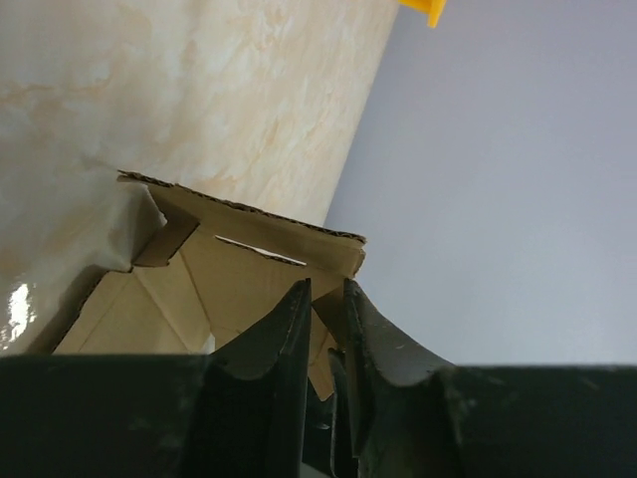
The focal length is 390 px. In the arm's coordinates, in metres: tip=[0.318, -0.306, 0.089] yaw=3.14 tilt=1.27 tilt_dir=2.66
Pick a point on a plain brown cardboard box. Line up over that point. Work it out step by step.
Plain brown cardboard box: pixel (200, 281)
Going straight down, the gripper lands at: (206, 247)
Offset right in the image ≈ -0.013 m
Offset up in the image ≈ -0.042 m
Image right, in the arm's axes = (cos(yaw), sin(yaw)) = (cos(3.14), sin(3.14)) = (-1.000, 0.002)
Image up, in the arm's axes = (-sin(yaw), cos(yaw)) = (-0.002, -1.000)
Move = offset right · image right + offset up · image up = -0.013 · (-1.000, 0.002) + (-0.042) · (-0.002, -1.000) = (0.013, 0.042) m
New position = tip + move = (0.318, -0.306) + (0.013, 0.042) = (0.331, -0.264) m
Length of the move = √(0.013² + 0.042²) = 0.044 m
Already lined up (within 0.02 m)? 0.044 ≥ 0.02, so no
